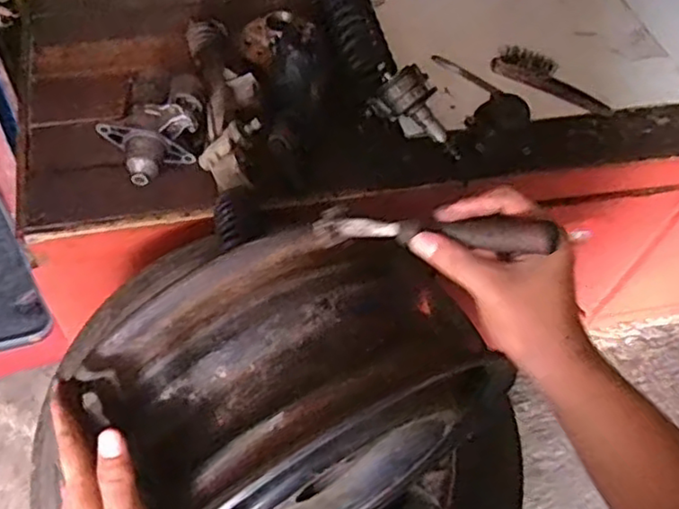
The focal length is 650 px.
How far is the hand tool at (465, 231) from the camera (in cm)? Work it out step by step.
Edges: (313, 227), (559, 238)
Physical span across the line of sight ~ 16.4 cm
Apparent span = sqrt((559 - 313)**2 + (238 - 227)**2) = 246 px
Distance from the camera = focal length * physical span / apparent span = 650 * 16.4 / 246 = 43.3 cm
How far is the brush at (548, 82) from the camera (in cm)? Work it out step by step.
Edges: (491, 61), (613, 112)
Physical span across the line of sight ~ 22.0 cm
Apparent span = sqrt((613 - 491)**2 + (112 - 61)**2) = 132 px
Distance from the camera = focal length * physical span / apparent span = 650 * 22.0 / 132 = 108.3 cm
